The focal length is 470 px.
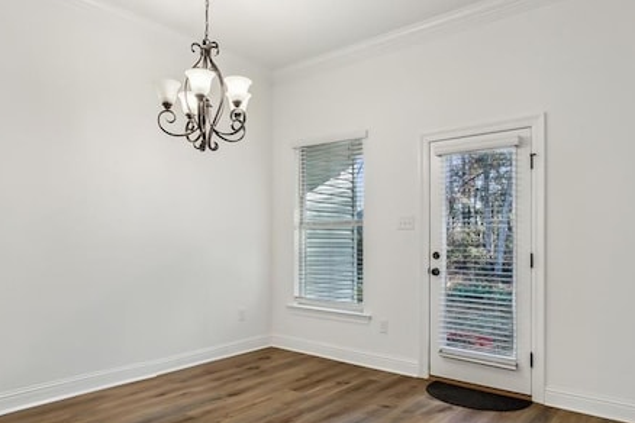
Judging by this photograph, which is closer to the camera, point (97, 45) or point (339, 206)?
point (97, 45)

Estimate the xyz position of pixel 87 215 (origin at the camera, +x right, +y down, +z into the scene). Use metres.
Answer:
(-1.80, 0.03, 3.61)

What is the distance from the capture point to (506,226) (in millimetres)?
3670

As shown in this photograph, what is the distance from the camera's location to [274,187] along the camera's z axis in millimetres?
5256

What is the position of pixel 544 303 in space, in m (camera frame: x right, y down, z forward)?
(1.68, 0.69, 3.45)

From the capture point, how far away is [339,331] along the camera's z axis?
15.1 ft

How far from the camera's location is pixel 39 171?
3355 millimetres

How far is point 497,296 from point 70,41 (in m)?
3.84

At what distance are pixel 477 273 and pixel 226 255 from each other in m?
2.41

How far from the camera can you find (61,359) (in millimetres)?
3386

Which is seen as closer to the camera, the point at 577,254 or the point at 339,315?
the point at 577,254

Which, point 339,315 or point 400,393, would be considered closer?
point 400,393

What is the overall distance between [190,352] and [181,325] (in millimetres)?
282

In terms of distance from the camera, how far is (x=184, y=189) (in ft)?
14.3

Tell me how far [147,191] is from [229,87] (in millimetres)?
1556

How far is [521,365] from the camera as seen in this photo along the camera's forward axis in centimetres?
352

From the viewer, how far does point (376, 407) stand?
327 centimetres

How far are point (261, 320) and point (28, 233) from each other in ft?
8.30

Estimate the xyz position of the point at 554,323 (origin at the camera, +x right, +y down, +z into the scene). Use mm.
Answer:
(1737, 829, 3410)

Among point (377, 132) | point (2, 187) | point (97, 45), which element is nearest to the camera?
point (2, 187)

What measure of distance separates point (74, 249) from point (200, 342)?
1485mm

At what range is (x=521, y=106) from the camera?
3.66 m

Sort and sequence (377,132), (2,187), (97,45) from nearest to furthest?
(2,187) → (97,45) → (377,132)
